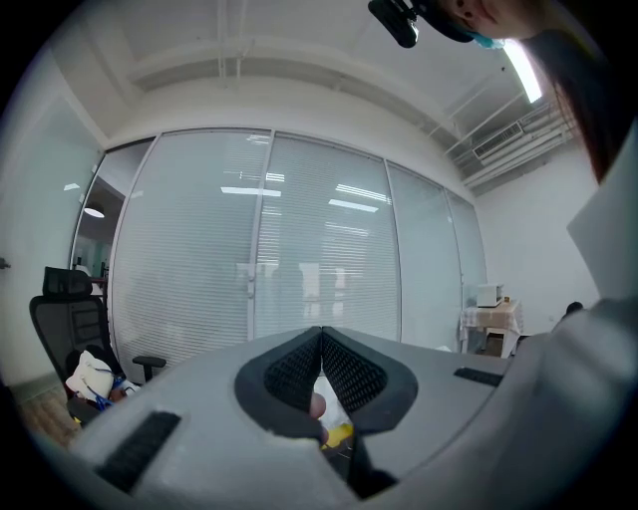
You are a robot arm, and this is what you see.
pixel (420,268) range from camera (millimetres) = 1193
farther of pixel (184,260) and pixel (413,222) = pixel (413,222)
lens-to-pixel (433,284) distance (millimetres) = 1217
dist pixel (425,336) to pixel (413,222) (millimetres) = 1066
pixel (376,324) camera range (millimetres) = 998
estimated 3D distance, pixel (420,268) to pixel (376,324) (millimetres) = 649
